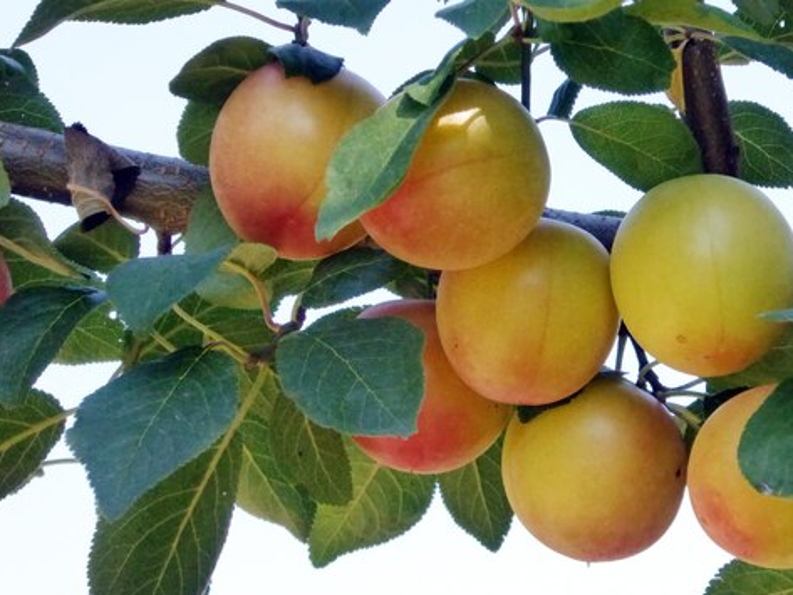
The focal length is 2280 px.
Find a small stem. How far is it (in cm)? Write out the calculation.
Position in the image: (259, 292)
Endpoints: (228, 260), (279, 329)
Apparent span = √((279 − 228)² + (329 − 260)²) = 86 px
Actual span ≈ 1.9 cm
Distance = focal length × actual span / apparent span = 2280 × 1.9 / 86 = 50.4 cm
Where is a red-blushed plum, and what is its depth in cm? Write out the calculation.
Position in the image: (704, 274)
Endpoints: (703, 175), (704, 376)
Apparent span = √((704 − 703)² + (376 − 175)²) = 201 px
Actual span ≈ 4.3 cm
Distance = focal length × actual span / apparent span = 2280 × 4.3 / 201 = 48.8 cm
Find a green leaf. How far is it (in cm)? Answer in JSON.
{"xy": [161, 555], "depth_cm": 52.2}
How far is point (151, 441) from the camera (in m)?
0.46
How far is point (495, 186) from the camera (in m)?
0.48
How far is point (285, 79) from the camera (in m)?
0.51
